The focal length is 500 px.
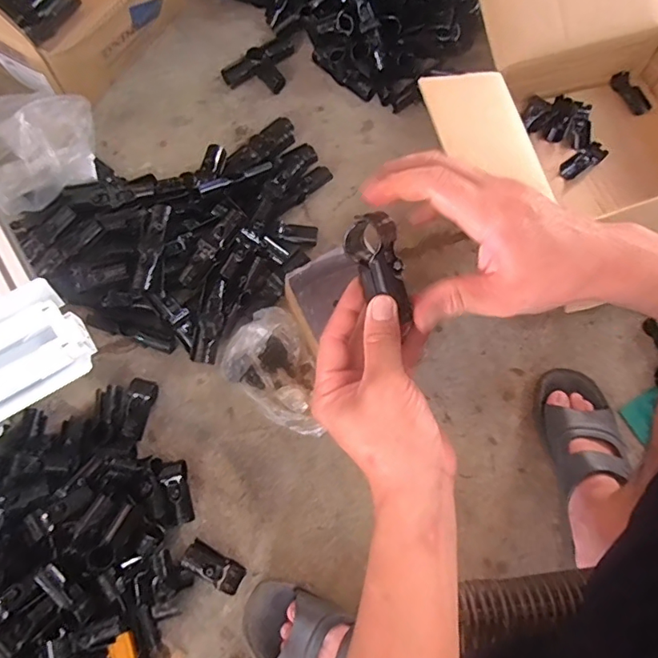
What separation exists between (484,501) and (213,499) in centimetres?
38.2

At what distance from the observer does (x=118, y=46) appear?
0.84 m

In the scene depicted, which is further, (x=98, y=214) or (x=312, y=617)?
(x=98, y=214)

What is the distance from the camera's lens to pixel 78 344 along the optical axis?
56.2 centimetres

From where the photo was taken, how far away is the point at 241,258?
737mm

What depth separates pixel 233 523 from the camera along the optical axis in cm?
68.1

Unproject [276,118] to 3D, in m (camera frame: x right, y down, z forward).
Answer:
(-0.092, -0.370, 0.876)

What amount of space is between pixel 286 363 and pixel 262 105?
47.9cm

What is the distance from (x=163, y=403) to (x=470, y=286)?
1.772 ft

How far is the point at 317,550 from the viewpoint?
68.0 centimetres

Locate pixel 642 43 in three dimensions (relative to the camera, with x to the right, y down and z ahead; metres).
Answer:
(0.504, -0.459, 0.801)

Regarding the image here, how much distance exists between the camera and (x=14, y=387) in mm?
541

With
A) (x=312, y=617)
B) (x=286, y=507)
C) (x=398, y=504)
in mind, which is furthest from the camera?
(x=286, y=507)

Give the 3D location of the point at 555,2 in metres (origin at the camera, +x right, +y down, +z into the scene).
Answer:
(0.339, -0.488, 0.743)

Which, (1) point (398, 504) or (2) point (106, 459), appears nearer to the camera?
(1) point (398, 504)

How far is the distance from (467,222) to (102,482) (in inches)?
22.45

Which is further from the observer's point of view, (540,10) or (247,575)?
(540,10)

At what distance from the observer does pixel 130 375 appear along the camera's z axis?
73.5 cm

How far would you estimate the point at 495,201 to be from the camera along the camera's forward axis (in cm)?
30.7

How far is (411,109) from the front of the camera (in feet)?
2.84

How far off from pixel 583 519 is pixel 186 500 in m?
0.51

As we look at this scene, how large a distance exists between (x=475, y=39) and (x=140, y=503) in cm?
94.5

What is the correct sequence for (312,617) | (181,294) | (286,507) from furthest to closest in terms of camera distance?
(181,294) > (286,507) > (312,617)
